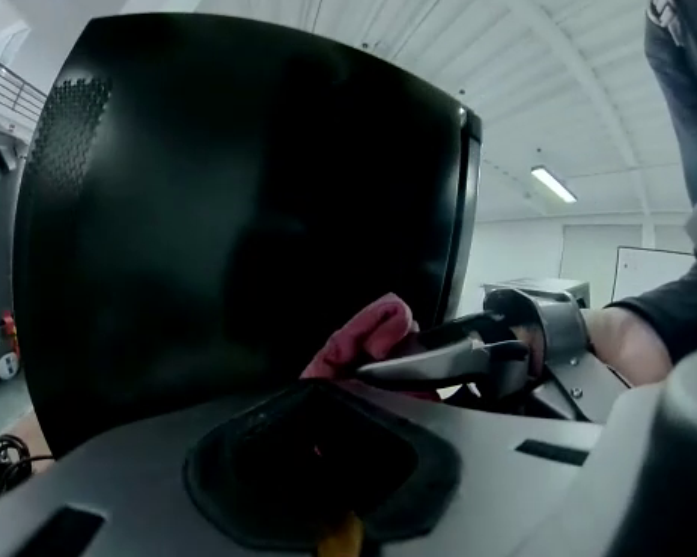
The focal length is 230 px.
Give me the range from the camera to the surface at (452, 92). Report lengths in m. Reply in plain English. Relative to the camera, the surface at (452, 92) sits at a depth of 1.87 meters.
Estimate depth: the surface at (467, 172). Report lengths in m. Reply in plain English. Seen from the camera, the surface at (467, 172) lies at a depth of 0.20 meters.
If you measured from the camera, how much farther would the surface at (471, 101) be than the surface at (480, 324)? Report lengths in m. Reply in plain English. From the camera, the surface at (471, 101) is more distant than the surface at (480, 324) by 1.79 meters.
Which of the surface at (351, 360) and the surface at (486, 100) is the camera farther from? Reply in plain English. Between the surface at (486, 100) and the surface at (351, 360), the one that lies farther from the camera is the surface at (486, 100).
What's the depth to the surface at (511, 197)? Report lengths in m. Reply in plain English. From where the picture was taken, the surface at (511, 197) is about 3.97 meters away.
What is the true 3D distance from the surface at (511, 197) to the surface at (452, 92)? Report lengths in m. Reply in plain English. The surface at (511, 197) and the surface at (452, 92) sit about 3.00 meters from each other.
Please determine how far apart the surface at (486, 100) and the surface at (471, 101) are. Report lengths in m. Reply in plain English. The segment joining the surface at (486, 100) and the surface at (471, 101) has a length of 0.16 meters.
